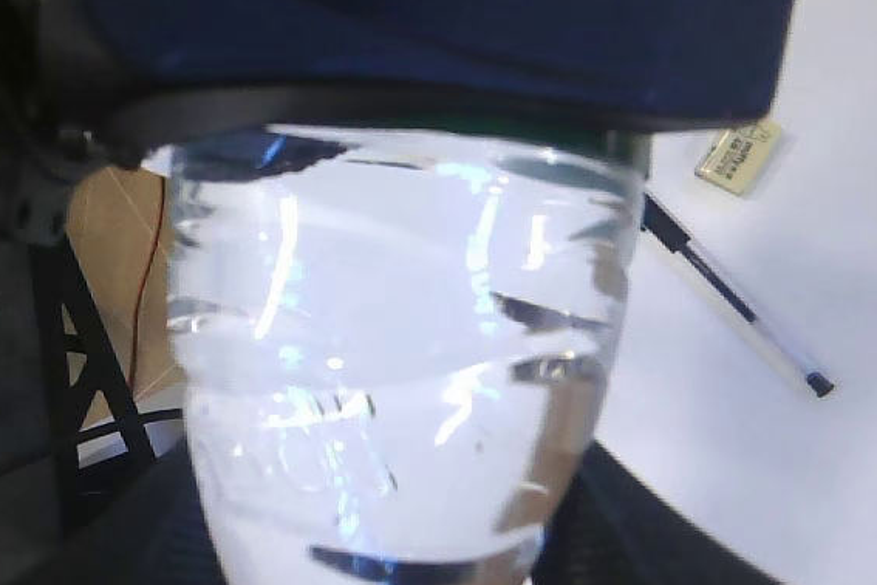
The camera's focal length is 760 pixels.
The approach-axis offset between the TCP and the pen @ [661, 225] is 218 mm.
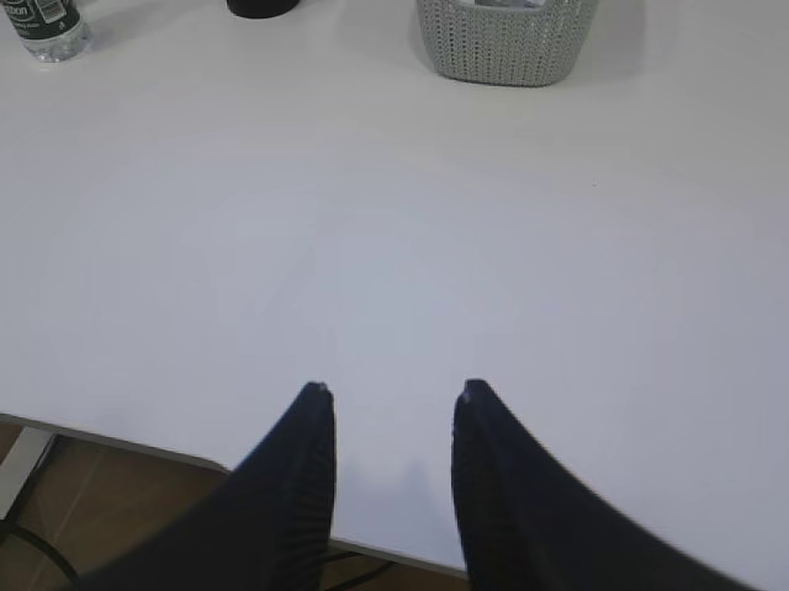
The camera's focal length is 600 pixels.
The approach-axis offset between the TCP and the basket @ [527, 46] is 410 mm.
